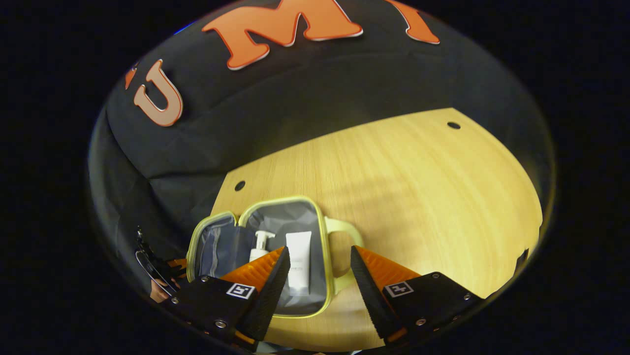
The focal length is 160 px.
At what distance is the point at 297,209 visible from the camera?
1.184 feet

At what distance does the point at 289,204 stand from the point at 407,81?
0.531 m

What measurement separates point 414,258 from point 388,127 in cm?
46.0

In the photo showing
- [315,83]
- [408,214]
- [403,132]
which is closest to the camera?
[408,214]

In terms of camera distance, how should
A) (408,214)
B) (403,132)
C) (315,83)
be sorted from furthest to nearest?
(403,132), (315,83), (408,214)

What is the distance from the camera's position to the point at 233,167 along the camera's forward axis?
0.574 m

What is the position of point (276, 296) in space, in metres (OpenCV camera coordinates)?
(-0.030, 0.099, 0.088)

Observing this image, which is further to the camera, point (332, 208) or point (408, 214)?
point (332, 208)

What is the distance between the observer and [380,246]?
0.263 metres

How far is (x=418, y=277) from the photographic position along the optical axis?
0.064 meters

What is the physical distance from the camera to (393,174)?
357mm

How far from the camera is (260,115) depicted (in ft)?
1.330

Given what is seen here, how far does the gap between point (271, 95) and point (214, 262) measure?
1.756 ft

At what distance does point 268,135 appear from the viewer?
1.570 ft

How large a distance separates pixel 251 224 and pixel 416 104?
0.663 m

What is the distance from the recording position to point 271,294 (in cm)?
8.0

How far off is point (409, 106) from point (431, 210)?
396mm

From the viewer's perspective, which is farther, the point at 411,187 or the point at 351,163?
the point at 351,163

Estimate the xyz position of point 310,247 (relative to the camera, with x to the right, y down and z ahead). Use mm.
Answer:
(-10, 148, 290)

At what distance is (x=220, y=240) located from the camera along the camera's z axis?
0.351 m

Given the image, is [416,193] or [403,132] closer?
[416,193]

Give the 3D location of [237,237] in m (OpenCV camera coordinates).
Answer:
(-0.180, 0.144, 0.311)

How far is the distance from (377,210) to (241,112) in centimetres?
46.6
